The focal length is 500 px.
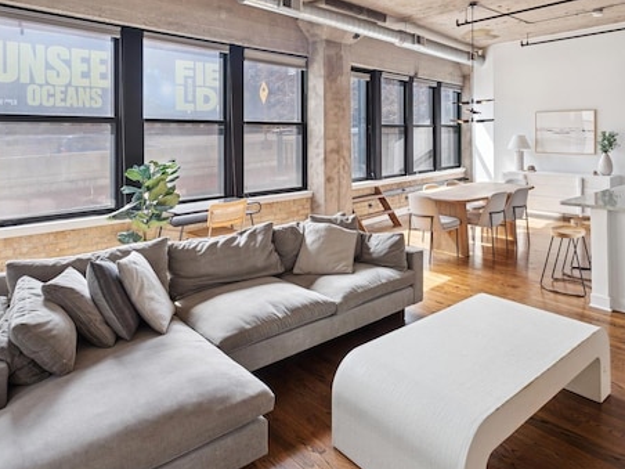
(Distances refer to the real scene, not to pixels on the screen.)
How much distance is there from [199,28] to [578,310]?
16.4 feet

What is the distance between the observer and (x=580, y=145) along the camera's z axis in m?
8.69

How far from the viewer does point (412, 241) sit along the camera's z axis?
283 inches

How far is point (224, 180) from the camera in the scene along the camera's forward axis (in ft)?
21.3

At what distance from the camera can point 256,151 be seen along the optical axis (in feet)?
22.4

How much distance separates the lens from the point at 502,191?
6137 mm

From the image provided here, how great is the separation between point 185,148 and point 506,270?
13.2ft

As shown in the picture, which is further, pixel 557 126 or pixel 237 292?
pixel 557 126

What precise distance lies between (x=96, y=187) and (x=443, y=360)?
14.3 ft

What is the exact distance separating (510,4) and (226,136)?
440 cm

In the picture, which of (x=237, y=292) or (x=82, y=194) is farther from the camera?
(x=82, y=194)

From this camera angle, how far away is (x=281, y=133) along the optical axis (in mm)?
7116

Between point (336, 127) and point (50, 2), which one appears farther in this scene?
point (336, 127)

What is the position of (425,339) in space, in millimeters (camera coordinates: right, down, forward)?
(579, 537, 2538)

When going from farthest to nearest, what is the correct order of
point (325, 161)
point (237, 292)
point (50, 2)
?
point (325, 161), point (50, 2), point (237, 292)

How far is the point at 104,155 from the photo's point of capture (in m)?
5.42

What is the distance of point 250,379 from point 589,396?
6.26 ft

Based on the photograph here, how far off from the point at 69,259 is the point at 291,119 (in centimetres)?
467

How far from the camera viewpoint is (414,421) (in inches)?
77.4

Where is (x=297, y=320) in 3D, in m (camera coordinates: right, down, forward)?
(-0.09, 0.53, 3.12)

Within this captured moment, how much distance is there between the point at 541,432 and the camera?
2.47m

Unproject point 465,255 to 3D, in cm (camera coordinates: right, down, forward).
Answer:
(191, 26, 614)

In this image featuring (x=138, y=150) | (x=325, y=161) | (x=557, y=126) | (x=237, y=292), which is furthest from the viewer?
(x=557, y=126)
